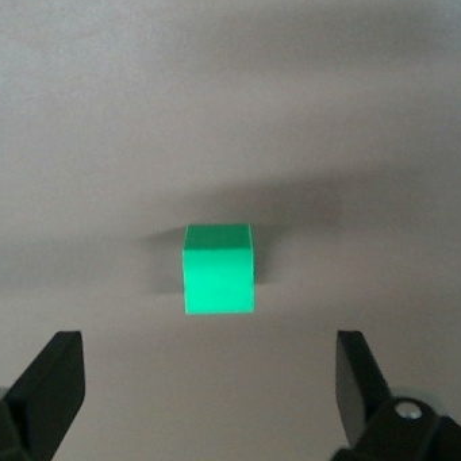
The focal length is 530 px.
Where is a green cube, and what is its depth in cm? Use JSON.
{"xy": [218, 268], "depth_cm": 25.2}
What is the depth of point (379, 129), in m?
0.275
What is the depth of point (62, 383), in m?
0.138
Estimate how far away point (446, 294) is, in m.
0.301
